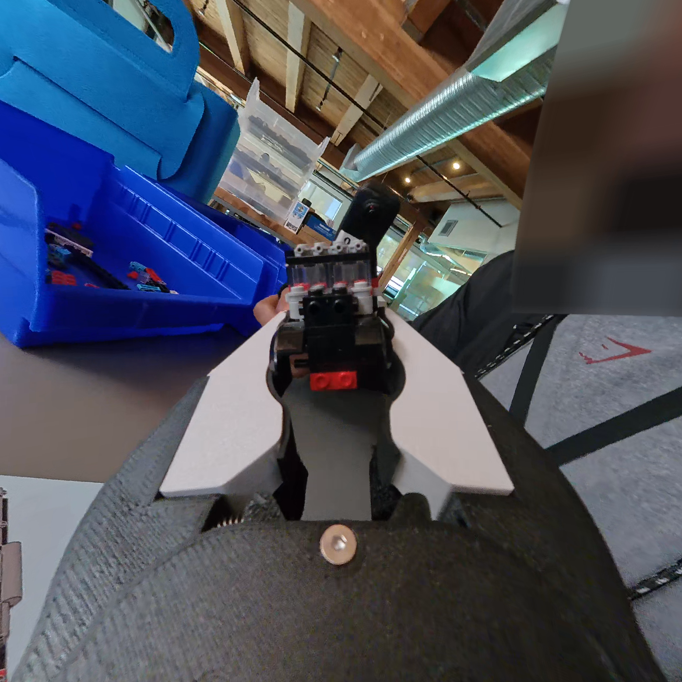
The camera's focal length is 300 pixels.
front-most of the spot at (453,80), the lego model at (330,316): the lego model at (330,316)
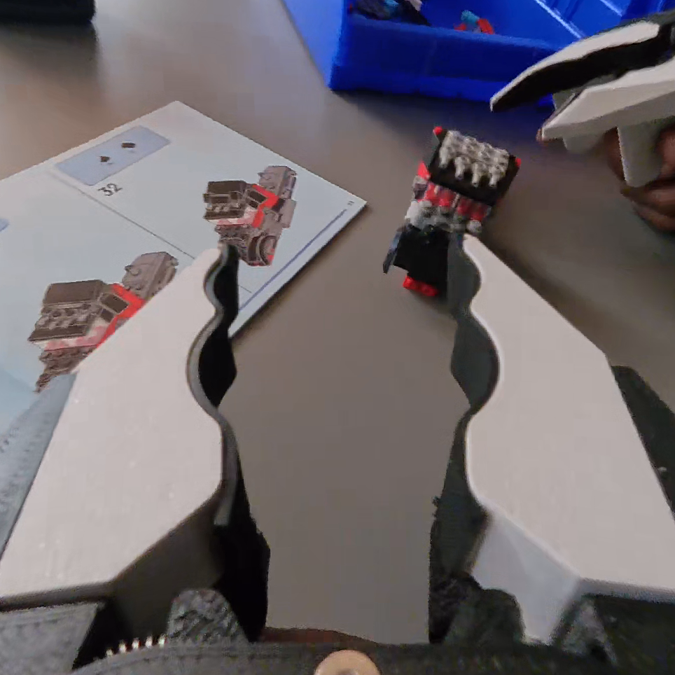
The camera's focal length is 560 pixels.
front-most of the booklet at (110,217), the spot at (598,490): the spot at (598,490)
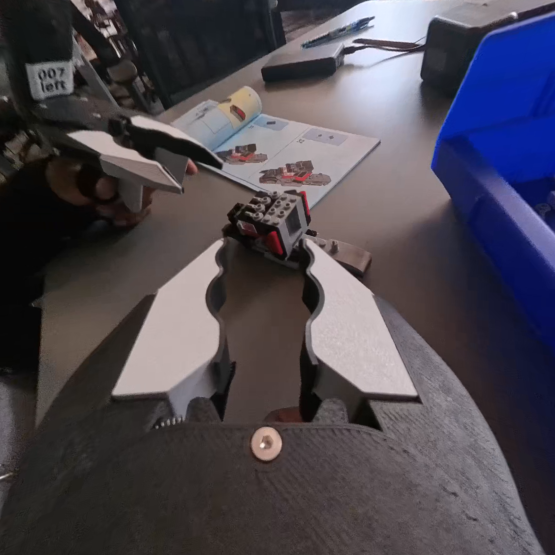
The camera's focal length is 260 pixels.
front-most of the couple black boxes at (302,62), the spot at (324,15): the couple black boxes at (302,62)
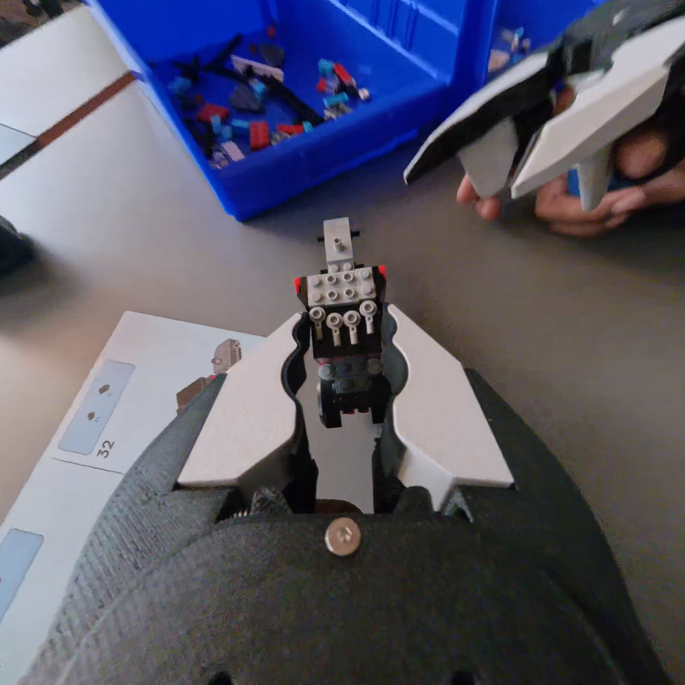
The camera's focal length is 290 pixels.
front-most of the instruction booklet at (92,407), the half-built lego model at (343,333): the half-built lego model
